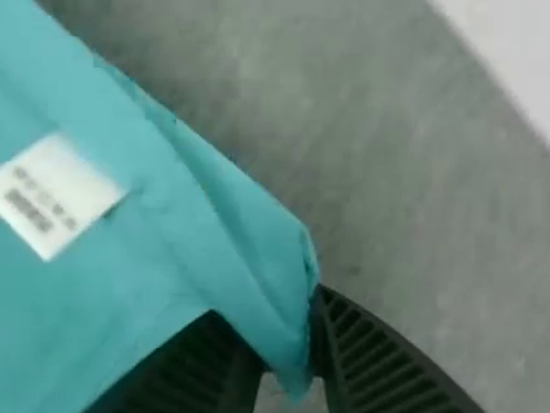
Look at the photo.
Find out if the surface at column 284, row 27 is farther than 21 in from the camera -> nope
what's the gap in depth from the surface at column 157, row 412 to the surface at column 280, row 35
(in inches) -> 6.7
Can you estimate how far the surface at column 279, row 92 is from the surface at column 487, row 335 in inches? -> 7.0
What's the z-distance of the surface at column 279, row 92 from the camera in inches? -> 10.2
What depth does the camera see the surface at column 487, row 335 at in inches? -> 12.6
